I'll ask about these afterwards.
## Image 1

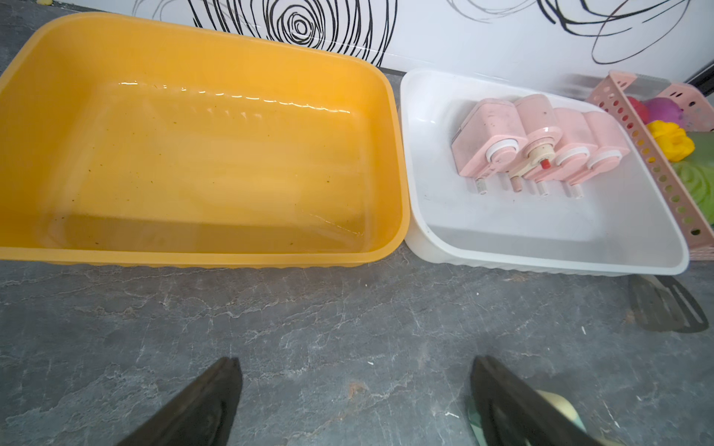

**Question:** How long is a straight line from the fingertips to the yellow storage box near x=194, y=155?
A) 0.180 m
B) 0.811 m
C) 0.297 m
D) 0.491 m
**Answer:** C

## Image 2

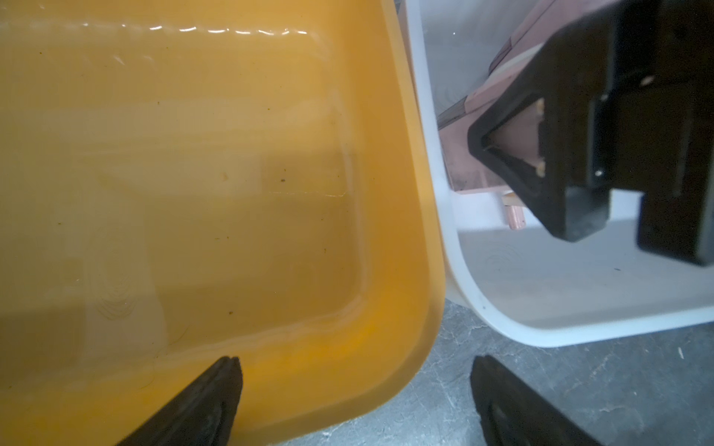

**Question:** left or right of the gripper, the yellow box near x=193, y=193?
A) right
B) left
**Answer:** B

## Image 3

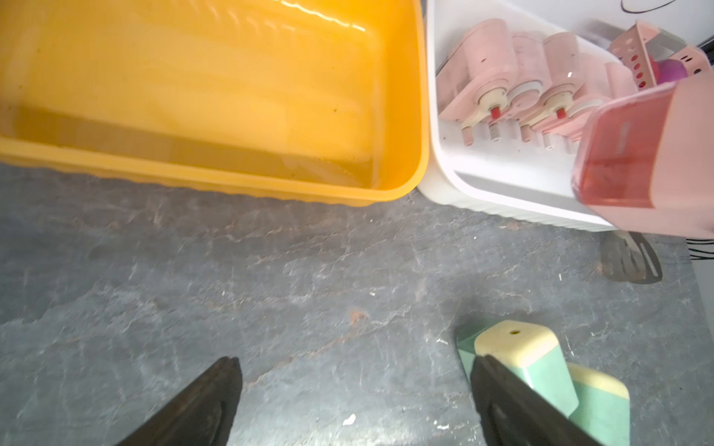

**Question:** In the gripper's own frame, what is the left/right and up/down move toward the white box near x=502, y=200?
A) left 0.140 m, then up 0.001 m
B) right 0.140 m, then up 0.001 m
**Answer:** B

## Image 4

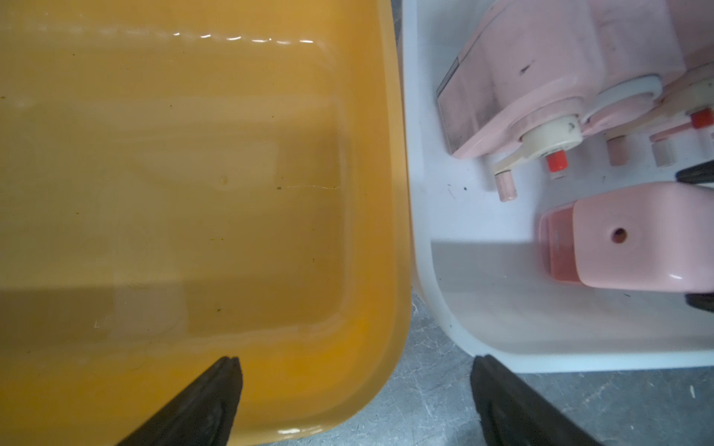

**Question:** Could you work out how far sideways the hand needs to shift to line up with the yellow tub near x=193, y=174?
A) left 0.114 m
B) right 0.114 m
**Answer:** A

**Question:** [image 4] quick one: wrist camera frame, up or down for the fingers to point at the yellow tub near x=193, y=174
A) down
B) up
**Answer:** B

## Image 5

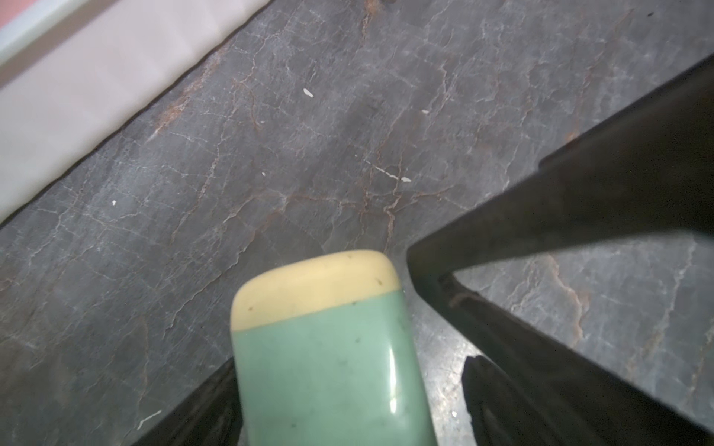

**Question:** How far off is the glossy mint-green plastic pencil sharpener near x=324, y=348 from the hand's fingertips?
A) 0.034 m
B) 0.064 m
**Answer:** A

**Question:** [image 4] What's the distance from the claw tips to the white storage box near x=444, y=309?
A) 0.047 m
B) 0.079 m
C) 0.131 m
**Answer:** A

